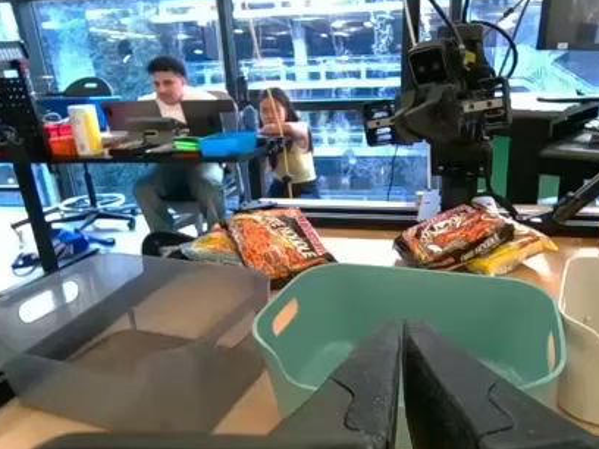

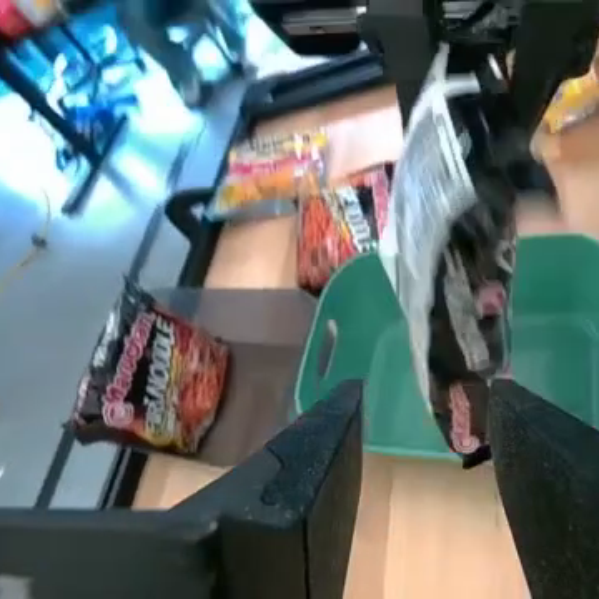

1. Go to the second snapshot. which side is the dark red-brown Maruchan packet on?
left
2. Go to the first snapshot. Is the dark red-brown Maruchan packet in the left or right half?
right
